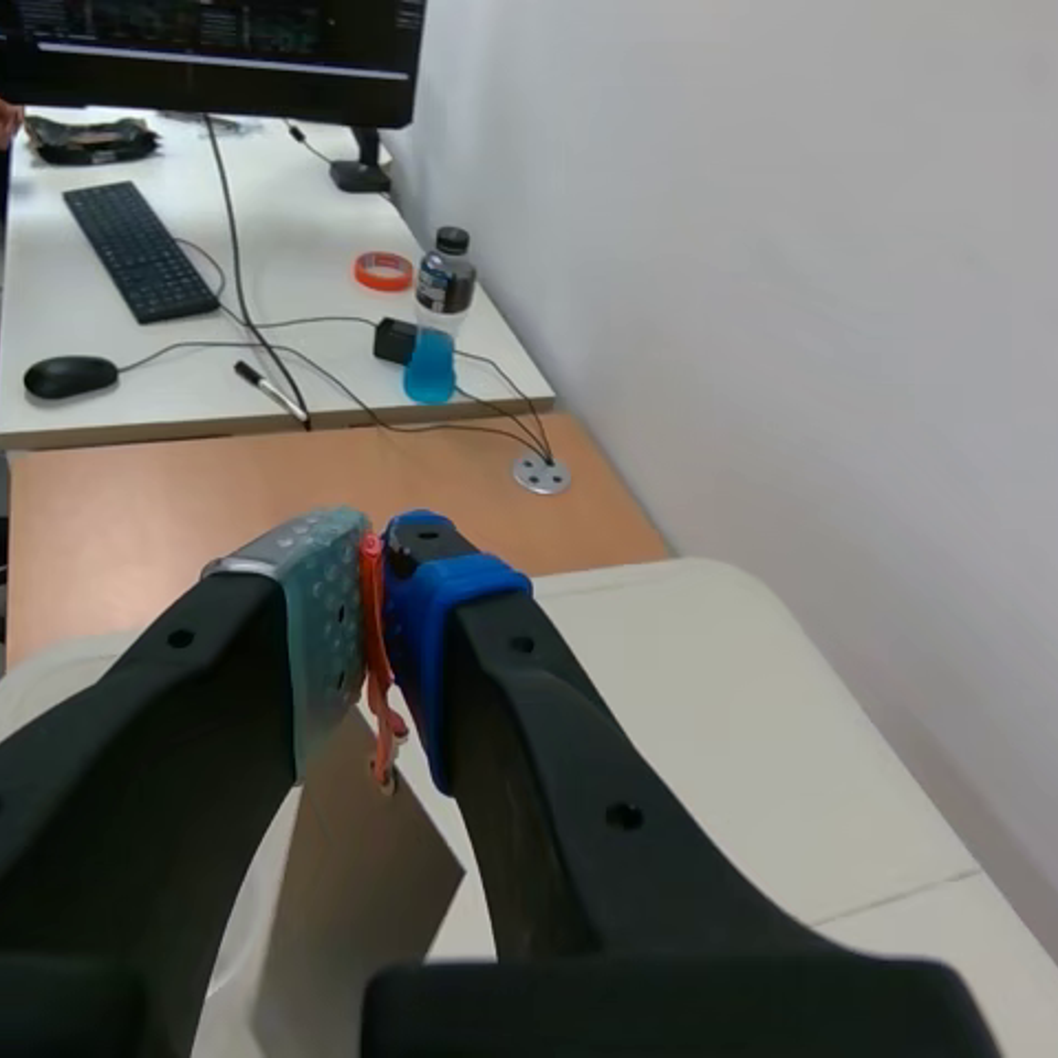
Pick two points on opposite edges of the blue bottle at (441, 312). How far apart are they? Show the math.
Real size: about 22.3 cm
Opposite edges: (429, 401), (454, 229)
Size in pixels = sqrt((454 - 429)^2 + (401 - 229)^2) = 174 px
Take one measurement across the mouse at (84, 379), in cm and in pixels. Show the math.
Real size: about 10.1 cm
Opposite edges: (25, 379), (117, 379)
Size in pixels = 117 - 25 = 92 px
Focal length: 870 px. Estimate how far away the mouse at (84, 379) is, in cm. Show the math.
Depth = focal length * real size / size in pixels = 870 * 10.1 / 92 = 95.5 cm
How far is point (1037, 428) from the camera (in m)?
0.583
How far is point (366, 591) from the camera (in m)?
0.125
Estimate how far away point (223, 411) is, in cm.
103.5
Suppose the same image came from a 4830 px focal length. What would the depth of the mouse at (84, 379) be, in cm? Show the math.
Depth = focal length * real size / size in pixels = 4830 * 10.1 / 92 = 530.2 cm
